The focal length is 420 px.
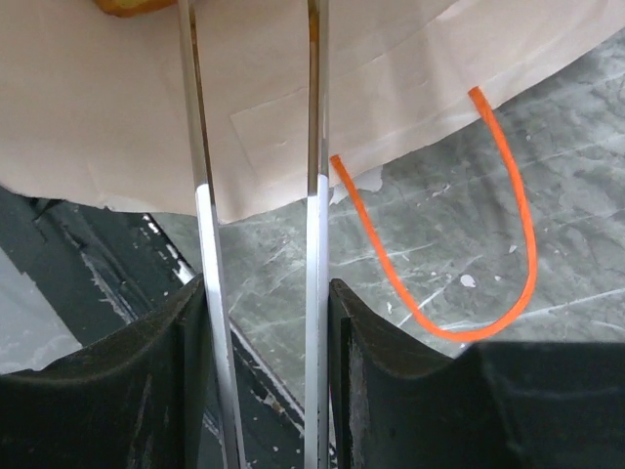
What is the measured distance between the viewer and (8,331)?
339mm

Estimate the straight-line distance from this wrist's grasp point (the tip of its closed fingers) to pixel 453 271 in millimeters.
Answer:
133

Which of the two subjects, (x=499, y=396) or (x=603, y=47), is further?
(x=603, y=47)

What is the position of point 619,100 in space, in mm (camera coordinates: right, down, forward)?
(148, -65, 211)

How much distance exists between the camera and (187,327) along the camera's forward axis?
0.109 meters

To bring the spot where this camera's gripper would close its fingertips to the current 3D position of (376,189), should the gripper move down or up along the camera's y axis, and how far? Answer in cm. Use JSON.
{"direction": "up", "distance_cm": 4.4}

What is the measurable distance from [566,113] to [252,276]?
0.198 meters

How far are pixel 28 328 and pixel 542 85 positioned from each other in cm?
39.7

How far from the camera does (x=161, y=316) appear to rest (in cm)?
10.5

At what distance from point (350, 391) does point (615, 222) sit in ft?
0.621

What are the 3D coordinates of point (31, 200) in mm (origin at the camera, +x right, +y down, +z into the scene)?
(-217, -26, 314)

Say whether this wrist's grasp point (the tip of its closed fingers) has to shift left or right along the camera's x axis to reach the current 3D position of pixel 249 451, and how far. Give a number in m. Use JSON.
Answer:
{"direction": "left", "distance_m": 0.030}

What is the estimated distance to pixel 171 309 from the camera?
10.9 centimetres

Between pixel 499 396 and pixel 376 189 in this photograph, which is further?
pixel 376 189

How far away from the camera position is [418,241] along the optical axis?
0.246m

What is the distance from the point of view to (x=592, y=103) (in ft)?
0.703

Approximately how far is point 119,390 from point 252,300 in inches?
8.40

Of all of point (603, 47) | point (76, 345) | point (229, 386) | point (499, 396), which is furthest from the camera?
point (76, 345)

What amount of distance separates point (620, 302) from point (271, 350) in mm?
197

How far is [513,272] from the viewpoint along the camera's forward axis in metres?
0.235

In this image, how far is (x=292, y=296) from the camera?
10.68 inches

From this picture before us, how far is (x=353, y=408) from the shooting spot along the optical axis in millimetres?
99

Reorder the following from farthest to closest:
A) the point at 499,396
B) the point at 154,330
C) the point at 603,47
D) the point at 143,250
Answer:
the point at 143,250
the point at 603,47
the point at 154,330
the point at 499,396

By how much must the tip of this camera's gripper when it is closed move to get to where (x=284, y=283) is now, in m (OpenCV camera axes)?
(-0.004, 0.014, 0.123)

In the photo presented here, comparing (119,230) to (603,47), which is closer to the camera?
(603,47)

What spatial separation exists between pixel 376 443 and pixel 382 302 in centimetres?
18.3

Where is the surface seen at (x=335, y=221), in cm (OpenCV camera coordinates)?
(1.3, -0.8, 25.7)
